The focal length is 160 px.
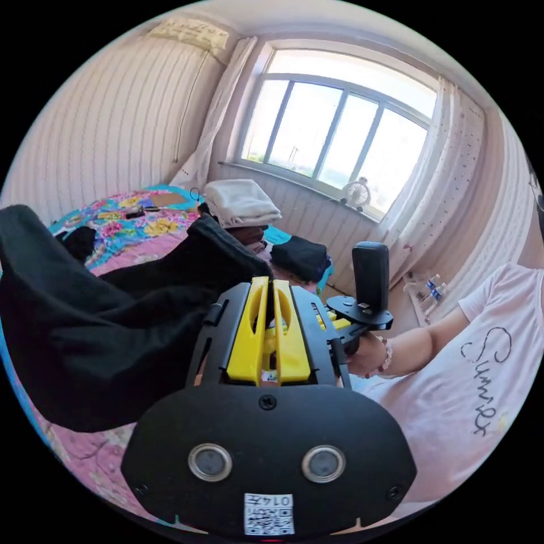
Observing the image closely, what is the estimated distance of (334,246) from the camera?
1844 millimetres

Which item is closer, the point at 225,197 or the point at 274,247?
the point at 225,197

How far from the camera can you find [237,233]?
2.324ft

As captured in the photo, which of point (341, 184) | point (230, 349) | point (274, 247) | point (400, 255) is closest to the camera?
point (230, 349)

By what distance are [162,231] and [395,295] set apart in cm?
208.7

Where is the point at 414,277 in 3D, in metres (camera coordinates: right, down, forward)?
(1.425, 0.000, 1.254)

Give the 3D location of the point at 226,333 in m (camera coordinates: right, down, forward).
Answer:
(-0.024, 0.028, 0.075)

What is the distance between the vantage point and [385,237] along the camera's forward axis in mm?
1405

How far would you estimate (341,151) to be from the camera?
1392 mm

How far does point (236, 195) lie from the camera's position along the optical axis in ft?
2.175

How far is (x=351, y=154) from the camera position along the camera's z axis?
53.51 inches

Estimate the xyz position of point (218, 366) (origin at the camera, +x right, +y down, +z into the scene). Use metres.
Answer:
(-0.024, 0.039, 0.060)

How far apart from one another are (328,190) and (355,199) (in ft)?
1.137

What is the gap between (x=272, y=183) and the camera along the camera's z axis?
5.964ft

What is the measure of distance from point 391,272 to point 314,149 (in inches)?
65.07

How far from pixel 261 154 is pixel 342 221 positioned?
1431 millimetres

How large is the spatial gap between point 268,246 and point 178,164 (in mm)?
1947

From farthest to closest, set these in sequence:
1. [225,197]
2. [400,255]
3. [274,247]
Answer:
1. [400,255]
2. [274,247]
3. [225,197]

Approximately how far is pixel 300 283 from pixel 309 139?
183.3 cm

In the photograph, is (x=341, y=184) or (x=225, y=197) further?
(x=341, y=184)

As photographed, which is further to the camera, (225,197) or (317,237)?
(317,237)

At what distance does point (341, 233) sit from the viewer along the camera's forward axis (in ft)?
5.681

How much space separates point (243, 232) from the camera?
0.739m
